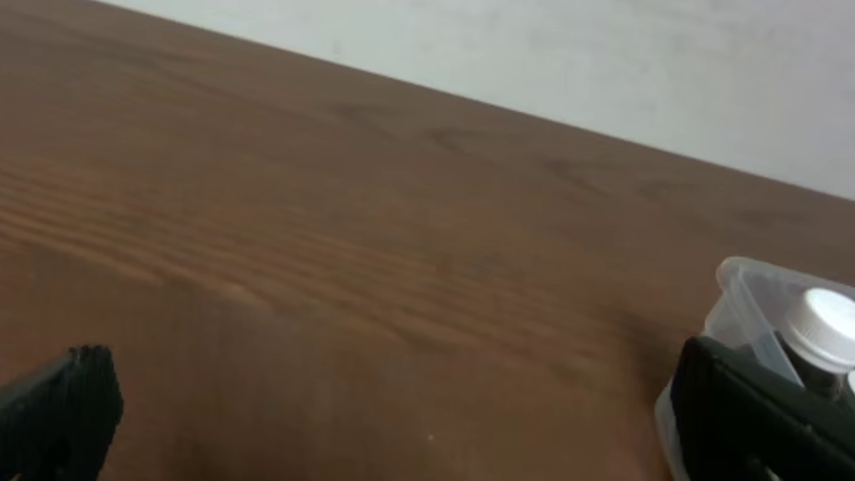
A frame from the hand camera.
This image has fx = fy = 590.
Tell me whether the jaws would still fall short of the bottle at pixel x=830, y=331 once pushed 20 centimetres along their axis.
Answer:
No
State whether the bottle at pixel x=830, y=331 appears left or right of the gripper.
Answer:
Right
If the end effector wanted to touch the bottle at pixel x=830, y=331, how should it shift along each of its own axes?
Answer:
Right by 18.4 centimetres, down by 9.4 centimetres, forward by 11.3 centimetres
